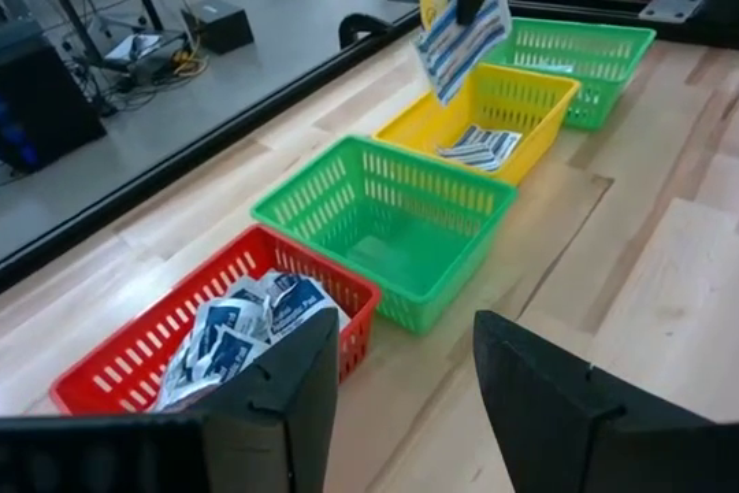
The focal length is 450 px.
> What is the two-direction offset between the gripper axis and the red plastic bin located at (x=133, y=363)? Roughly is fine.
The in-plane displacement from the gripper axis to the red plastic bin located at (x=133, y=363) amounts to 15cm to the left and 10cm down.
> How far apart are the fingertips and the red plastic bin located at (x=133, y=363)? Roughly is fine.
The gap between the jaw tips and the red plastic bin located at (x=133, y=363) is about 22cm.
